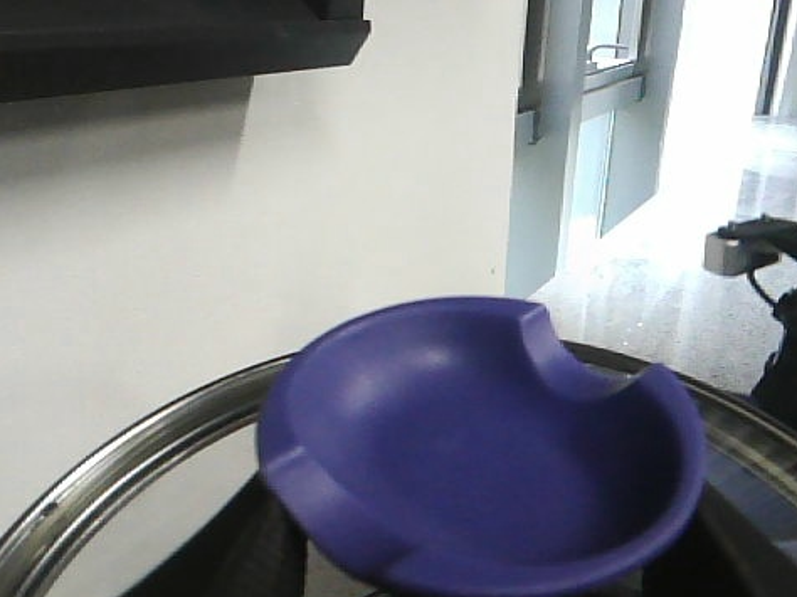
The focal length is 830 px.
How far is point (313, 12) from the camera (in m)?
0.395
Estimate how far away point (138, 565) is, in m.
0.166
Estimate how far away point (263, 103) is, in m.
0.466
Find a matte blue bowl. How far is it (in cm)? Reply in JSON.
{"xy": [451, 454], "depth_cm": 12.7}
